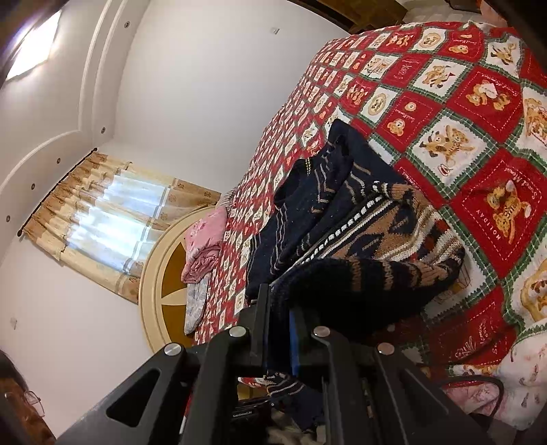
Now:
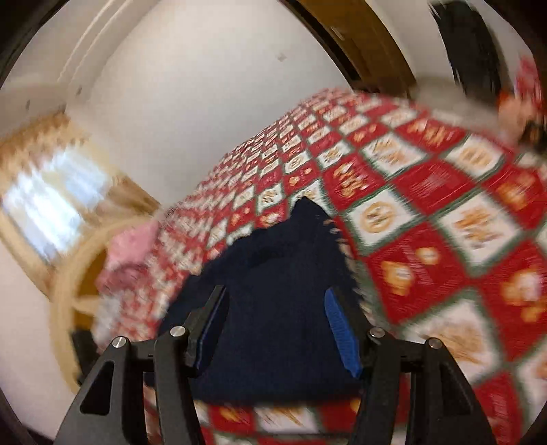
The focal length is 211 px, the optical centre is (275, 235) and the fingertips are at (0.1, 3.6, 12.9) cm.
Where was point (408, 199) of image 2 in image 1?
[393, 84]
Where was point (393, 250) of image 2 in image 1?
[390, 115]
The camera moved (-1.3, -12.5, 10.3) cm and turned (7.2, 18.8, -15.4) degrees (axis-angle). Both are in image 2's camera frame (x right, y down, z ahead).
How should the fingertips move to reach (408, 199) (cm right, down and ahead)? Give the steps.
In image 1: (393, 84)
Lens distortion: too large to triangulate
Depth ≈ 23.8 cm
Right of the camera ≈ 17.7 cm
Down from the camera ≈ -4.8 cm
From the fingertips = (right, down, depth) − fingertips = (17.7, -4.8, 23.8) − (0.1, 3.6, 12.9) = (17.6, -8.4, 10.9) cm
If I closed now, would that point be between the fingertips? no
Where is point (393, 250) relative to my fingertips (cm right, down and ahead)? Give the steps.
In image 1: (390, 115)
Lens distortion: too large to triangulate
Depth ≈ 21.6 cm
Right of the camera ≈ 13.6 cm
Down from the camera ≈ 1.7 cm
From the fingertips = (right, down, depth) − fingertips = (13.6, 1.7, 21.6) − (0.1, 3.6, 12.9) = (13.5, -1.9, 8.7) cm
If I closed now, would that point be between the fingertips? no
